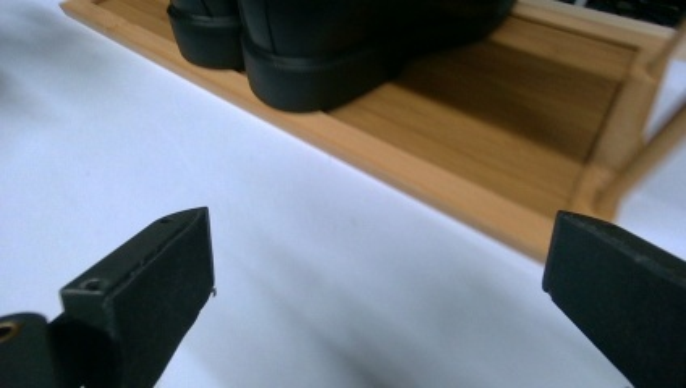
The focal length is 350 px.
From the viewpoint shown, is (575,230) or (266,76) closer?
(575,230)

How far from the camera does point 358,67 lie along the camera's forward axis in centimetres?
21.8

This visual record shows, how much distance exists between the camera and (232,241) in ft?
0.60

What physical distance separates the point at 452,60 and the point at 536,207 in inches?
5.20

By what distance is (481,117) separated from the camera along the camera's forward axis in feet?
0.73

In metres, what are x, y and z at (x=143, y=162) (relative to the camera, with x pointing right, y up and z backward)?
(-0.123, 0.020, -0.217)

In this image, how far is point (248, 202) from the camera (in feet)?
0.64

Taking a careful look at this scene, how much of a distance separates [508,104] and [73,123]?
296 millimetres

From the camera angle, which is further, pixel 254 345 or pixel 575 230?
pixel 254 345

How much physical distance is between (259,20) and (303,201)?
10.2 cm

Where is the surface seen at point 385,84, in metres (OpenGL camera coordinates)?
(0.031, 0.077, -0.246)

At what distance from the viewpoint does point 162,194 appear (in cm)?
20.3

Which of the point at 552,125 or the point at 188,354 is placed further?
the point at 552,125

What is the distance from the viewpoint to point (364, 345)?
150 millimetres

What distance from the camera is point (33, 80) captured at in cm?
27.2

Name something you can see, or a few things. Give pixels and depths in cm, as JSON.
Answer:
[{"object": "shelf", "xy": [502, 128], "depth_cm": 21.7}, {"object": "shoe heels", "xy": [324, 62], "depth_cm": 20.5}]

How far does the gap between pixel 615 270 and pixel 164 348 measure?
9.3cm

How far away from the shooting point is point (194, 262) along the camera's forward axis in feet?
0.27
